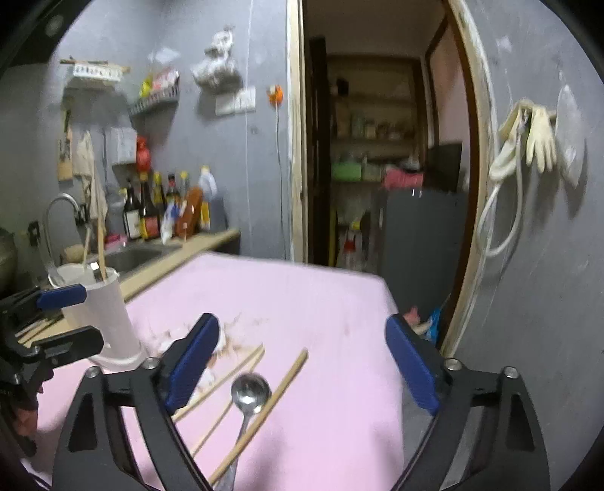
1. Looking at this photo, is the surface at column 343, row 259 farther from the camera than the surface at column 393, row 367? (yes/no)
yes
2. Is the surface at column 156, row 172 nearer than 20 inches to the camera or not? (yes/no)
no
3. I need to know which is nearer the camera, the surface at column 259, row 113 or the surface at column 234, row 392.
the surface at column 234, row 392
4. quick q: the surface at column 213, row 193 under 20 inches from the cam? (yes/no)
no
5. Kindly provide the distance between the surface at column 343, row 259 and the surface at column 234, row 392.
64.2 inches
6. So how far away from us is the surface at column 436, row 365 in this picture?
2.5 inches
